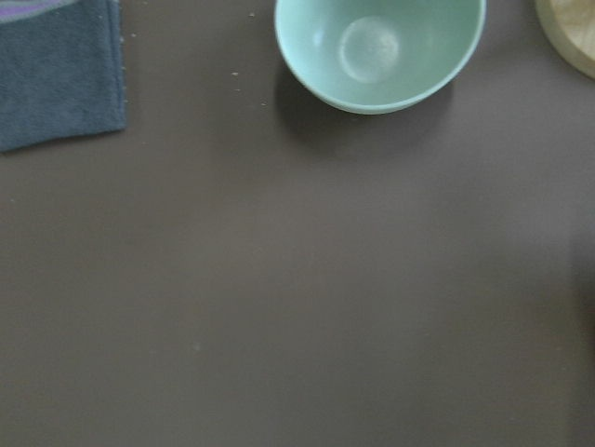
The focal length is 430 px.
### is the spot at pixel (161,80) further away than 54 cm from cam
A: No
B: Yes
A: No

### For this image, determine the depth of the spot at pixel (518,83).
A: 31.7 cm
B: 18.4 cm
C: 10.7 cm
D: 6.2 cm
A: 31.7 cm

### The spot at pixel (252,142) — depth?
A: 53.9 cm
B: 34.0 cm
B: 34.0 cm

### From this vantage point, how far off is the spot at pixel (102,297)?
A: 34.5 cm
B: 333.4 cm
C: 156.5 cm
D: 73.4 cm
A: 34.5 cm

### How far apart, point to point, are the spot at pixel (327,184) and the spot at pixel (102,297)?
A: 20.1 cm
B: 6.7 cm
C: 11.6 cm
A: 20.1 cm

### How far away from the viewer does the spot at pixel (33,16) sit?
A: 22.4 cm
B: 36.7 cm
B: 36.7 cm

